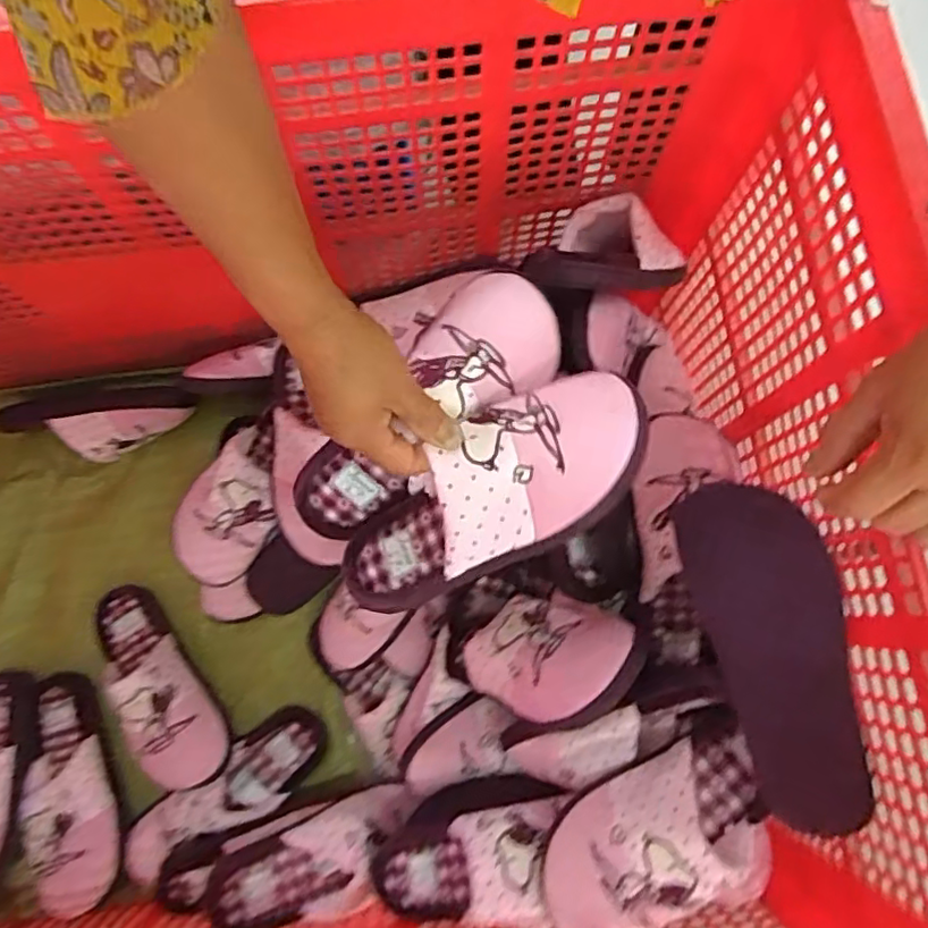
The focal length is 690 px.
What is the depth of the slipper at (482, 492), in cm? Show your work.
Edge pixels: (345, 557), (646, 428)
Actual size across the view: about 22.6 cm
Size in pixels = sqrt((646 - 345)^2 + (557 - 428)^2) = 327 px
Depth = focal length * actual size / size in pixels = 690 * 22.6 / 327 = 47.7 cm
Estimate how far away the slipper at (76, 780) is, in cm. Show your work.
Edge pixels: (59, 673), (76, 917)
Actual size across the view: about 26.7 cm
Size in pixels = sqrt((76 - 59)^2 + (917 - 673)^2) = 245 px
Depth = focal length * actual size / size in pixels = 690 * 26.7 / 245 = 75.2 cm
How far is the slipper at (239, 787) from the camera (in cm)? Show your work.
Edge pixels: (128, 875), (323, 722)
Actual size across the view: about 27.3 cm
Size in pixels = sqrt((323 - 128)^2 + (875 - 722)^2) = 248 px
Depth = focal length * actual size / size in pixels = 690 * 27.3 / 248 = 76.0 cm
